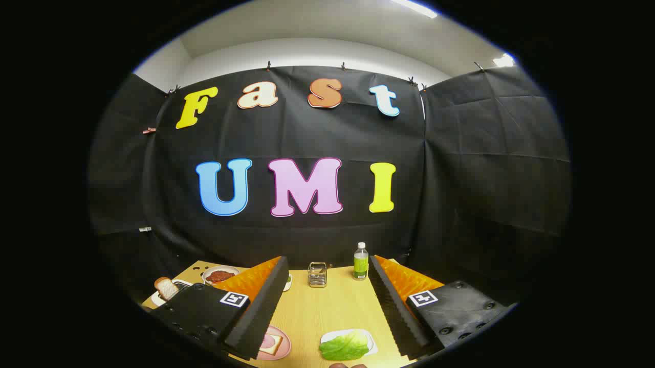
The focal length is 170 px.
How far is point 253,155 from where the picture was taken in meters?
0.739

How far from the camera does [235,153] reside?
28.35 inches

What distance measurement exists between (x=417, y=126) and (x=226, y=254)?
1450 mm

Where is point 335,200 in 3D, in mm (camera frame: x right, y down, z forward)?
(18, 52, 825)

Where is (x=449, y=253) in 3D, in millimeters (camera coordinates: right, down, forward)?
(691, 423, 750)

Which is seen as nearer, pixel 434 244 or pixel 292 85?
pixel 292 85

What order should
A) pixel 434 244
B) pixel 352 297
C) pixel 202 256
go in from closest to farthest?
pixel 352 297 → pixel 202 256 → pixel 434 244

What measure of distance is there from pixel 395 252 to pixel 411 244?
0.432ft

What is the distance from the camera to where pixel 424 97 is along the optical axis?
92.3 cm

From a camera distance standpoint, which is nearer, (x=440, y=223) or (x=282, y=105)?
(x=282, y=105)

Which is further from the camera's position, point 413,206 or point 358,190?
point 413,206

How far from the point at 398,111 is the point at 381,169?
485 millimetres

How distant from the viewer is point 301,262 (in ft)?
2.582

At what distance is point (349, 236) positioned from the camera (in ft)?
2.766

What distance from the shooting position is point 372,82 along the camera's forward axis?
2.851ft

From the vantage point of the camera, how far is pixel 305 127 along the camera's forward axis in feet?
2.588

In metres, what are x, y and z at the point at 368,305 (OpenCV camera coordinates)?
(0.128, 0.470, 0.452)

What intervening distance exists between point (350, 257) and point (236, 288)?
2.805 ft

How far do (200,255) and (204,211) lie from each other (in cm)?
32.6

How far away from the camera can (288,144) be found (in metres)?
0.773

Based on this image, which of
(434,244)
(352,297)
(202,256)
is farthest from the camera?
(434,244)

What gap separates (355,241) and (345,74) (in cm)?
116.9

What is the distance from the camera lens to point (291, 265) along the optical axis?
2.543 feet
